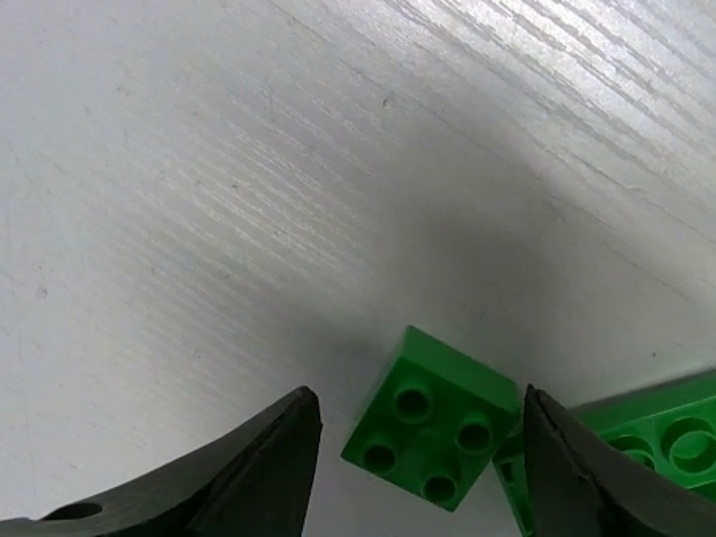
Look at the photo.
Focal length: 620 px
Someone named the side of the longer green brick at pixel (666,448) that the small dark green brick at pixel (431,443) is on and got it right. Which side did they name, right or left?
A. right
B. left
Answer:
B. left
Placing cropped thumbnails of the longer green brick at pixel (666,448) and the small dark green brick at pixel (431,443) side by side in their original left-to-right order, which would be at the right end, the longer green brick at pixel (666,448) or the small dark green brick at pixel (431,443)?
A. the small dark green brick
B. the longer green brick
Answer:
B. the longer green brick
